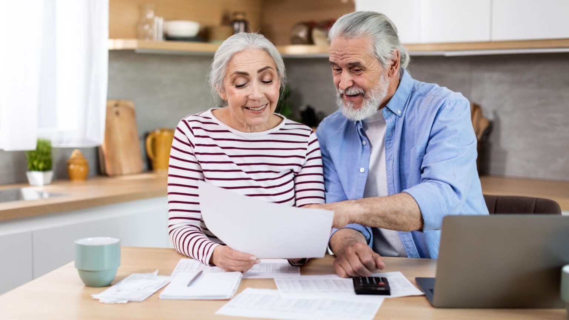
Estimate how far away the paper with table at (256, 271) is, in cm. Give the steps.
Endpoints: (174, 268), (300, 269)
Real size: about 30.3 cm
Apparent size = sqrt((300 - 174)^2 + (269 - 268)^2) = 126 px
Focal length: about 580 px
Distance from the camera = focal length * real size / apparent size = 580 * 30.3 / 126 = 139.5 cm
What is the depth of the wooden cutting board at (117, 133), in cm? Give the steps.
Endpoints: (114, 99), (122, 175)
Real size: about 39.8 cm
Apparent size = sqrt((122 - 114)^2 + (175 - 99)^2) = 76 px
Distance from the camera = focal length * real size / apparent size = 580 * 39.8 / 76 = 303.7 cm
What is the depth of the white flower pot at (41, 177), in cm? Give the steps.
Endpoints: (26, 175), (53, 174)
Real size: about 12.6 cm
Apparent size = sqrt((53 - 26)^2 + (175 - 174)^2) = 27 px
Distance from the camera = focal length * real size / apparent size = 580 * 12.6 / 27 = 270.7 cm
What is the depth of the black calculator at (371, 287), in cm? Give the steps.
Endpoints: (353, 285), (389, 286)
Real size: about 7.7 cm
Apparent size = sqrt((389 - 353)^2 + (286 - 285)^2) = 36 px
Distance from the camera = focal length * real size / apparent size = 580 * 7.7 / 36 = 124.1 cm
